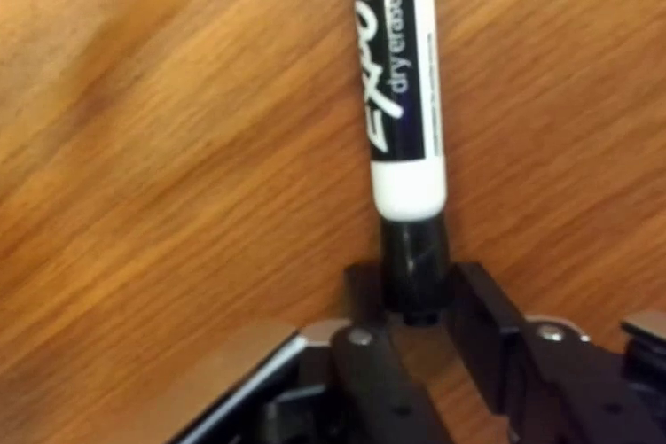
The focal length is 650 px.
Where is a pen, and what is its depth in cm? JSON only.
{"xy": [405, 266], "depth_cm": 16.1}
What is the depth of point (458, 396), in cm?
10.2
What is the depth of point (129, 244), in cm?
17.8
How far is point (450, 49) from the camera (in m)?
0.16
